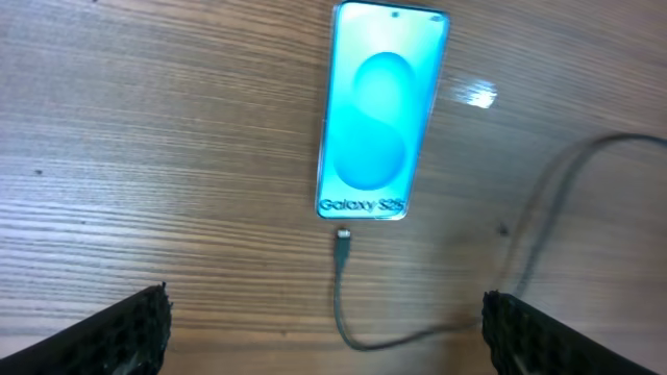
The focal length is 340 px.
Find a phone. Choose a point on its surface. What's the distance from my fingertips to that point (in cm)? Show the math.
Where the fingertips would meet: pixel (330, 308), depth ≈ 9.5 cm
Phone: pixel (390, 36), depth ≈ 19.9 cm
Ahead = object depth − fingertip depth = 19.9 − 9.5 = 10.4 cm
Right of the fingertips ≈ 3.4 cm
Down from the fingertips ≈ -12.4 cm
Distance = √(ahead² + right² + down²) = √(10.4² + 3.4² + (-12.4)²) = 16.5 cm
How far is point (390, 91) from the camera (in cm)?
21.5
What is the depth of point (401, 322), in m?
0.341
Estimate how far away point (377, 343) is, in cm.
35.0
